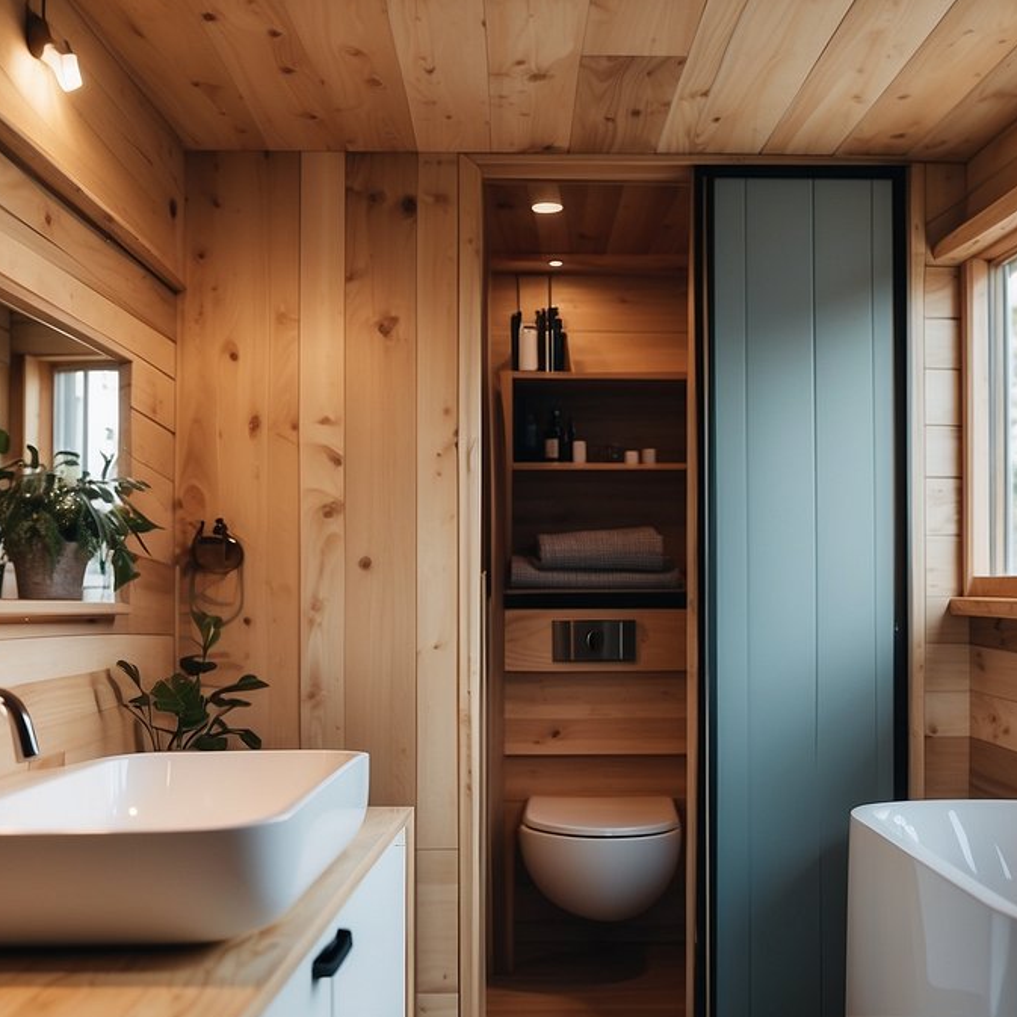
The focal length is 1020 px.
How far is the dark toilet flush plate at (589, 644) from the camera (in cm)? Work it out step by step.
Edges: (551, 641), (637, 641)
Physical size ≈ 27.6 cm
Apparent size = 637 - 551 = 86 px
Distance from the camera = focal length × physical size / apparent size = 1020 × 27.6 / 86 = 327.3 cm
